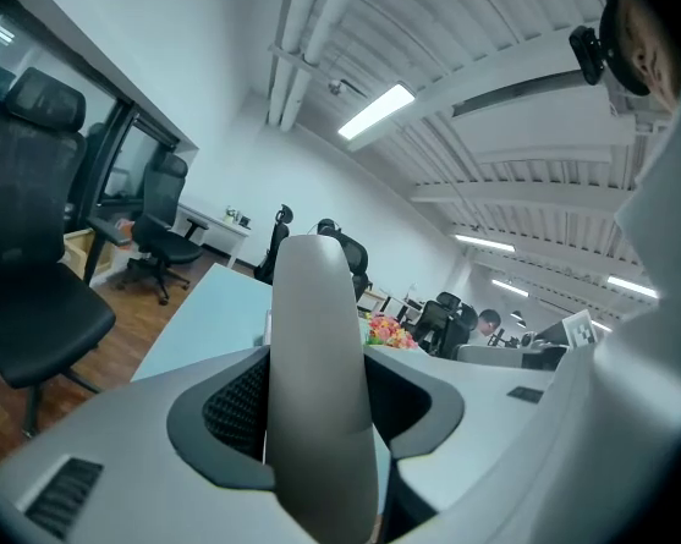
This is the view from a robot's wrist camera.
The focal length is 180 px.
<question>Checking: how far is the spot at column 198, row 263 from my camera right now in feet? A rough figure will do. Answer in JSON.</question>
<answer>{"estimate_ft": 6}</answer>
<question>Estimate, in the real 3D scene, the distance from the spot at column 488, row 190 to the spot at column 231, row 319. (in feet) A rough figure will do. Answer in JSON.</question>
<answer>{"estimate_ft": 12}</answer>
<question>What's the range from the camera to the spot at column 407, row 216 in feet? A rough figure will do. Answer in JSON.</question>
<answer>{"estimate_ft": 13}</answer>
<question>Calculate the distance from the handset at column 318, row 396 to the spot at column 198, row 263. (in feet) A rough figure will do. Answer in JSON.</question>
<answer>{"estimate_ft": 9}</answer>
<question>Along the viewing direction, how far away is the spot at column 488, row 190 in feet? A rough figure will do. Answer in JSON.</question>
<answer>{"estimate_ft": 8}</answer>
